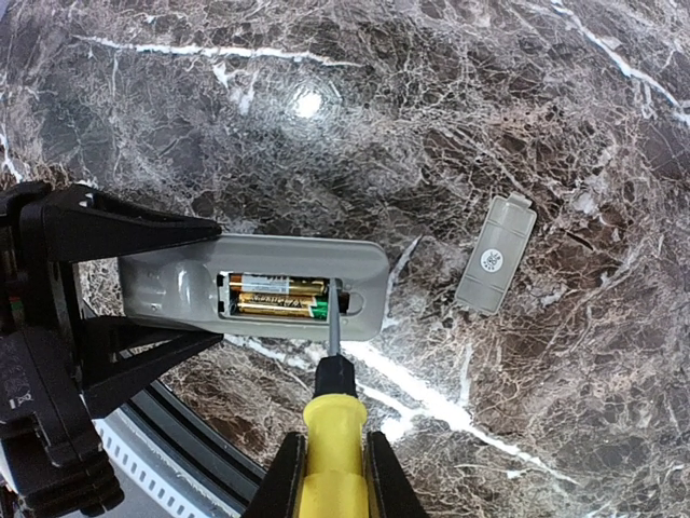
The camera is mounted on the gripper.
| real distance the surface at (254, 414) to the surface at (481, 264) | 161 millimetres. |
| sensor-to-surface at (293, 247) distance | 162 millimetres. |
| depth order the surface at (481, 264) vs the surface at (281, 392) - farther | The surface at (281, 392). |
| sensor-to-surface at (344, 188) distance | 188 millimetres. |
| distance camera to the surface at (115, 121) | 227 millimetres. |
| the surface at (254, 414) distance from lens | 216 millimetres. |
